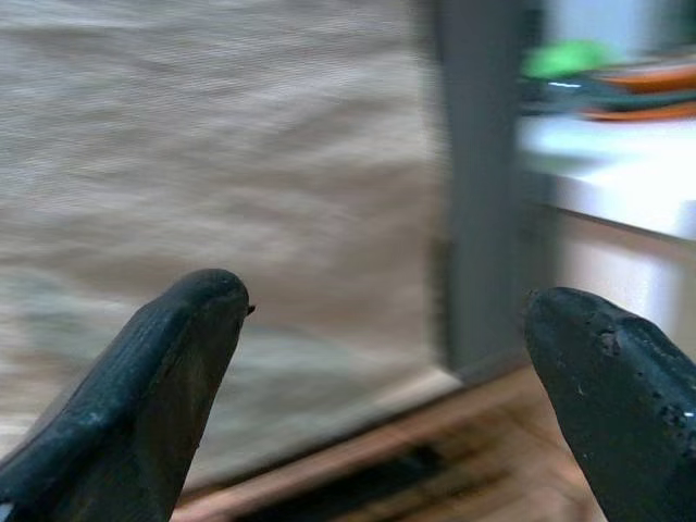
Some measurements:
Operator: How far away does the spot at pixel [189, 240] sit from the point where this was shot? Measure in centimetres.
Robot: 26.0 cm
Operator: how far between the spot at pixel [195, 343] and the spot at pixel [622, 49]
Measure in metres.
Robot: 1.134 m
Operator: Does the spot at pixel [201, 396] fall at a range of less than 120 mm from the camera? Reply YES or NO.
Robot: YES
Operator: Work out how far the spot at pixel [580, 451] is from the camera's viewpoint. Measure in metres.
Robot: 0.082 m
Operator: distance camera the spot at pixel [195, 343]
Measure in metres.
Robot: 0.074 m
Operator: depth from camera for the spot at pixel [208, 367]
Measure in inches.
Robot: 3.3 in
